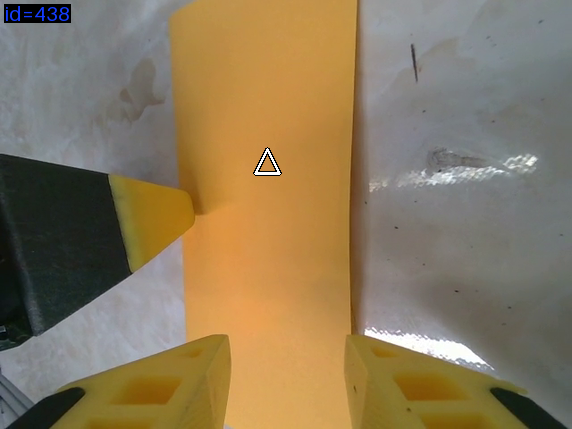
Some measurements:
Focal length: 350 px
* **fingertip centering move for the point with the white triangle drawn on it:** Left by 8 millimeters; up by 33 millimeters.
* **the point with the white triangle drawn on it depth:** 136 millimeters.
